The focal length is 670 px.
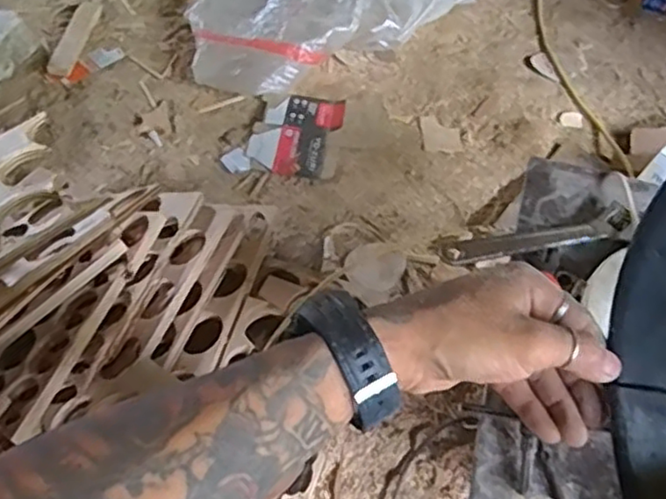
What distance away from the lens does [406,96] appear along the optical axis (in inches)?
53.68

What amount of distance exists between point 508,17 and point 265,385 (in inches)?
57.39

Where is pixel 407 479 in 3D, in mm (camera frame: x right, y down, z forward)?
(97, 297, 870)

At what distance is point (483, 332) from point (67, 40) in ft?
4.51

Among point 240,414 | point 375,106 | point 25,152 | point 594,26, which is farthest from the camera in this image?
point 594,26

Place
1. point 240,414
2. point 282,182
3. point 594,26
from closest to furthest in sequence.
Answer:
point 240,414
point 282,182
point 594,26

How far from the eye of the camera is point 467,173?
3.956 ft

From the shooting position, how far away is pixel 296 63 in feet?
4.26

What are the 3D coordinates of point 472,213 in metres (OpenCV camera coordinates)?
(0.246, -0.063, 1.165)

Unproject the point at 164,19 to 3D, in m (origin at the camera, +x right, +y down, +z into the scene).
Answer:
(-0.387, -0.528, 1.520)

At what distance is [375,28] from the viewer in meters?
1.33

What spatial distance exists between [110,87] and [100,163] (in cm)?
21.6

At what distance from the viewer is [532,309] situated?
0.35 meters

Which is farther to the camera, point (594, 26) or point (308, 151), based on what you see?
point (594, 26)

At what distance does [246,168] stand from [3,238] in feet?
2.15

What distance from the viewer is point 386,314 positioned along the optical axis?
33.1cm

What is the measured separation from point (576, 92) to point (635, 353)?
1116 millimetres

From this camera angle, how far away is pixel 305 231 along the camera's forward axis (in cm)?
110.3

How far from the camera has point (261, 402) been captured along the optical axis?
30.4cm

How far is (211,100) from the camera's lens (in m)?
1.33

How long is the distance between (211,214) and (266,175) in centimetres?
20.0

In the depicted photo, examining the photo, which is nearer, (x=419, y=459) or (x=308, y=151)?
(x=419, y=459)

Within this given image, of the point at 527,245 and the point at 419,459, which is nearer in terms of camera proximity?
the point at 527,245
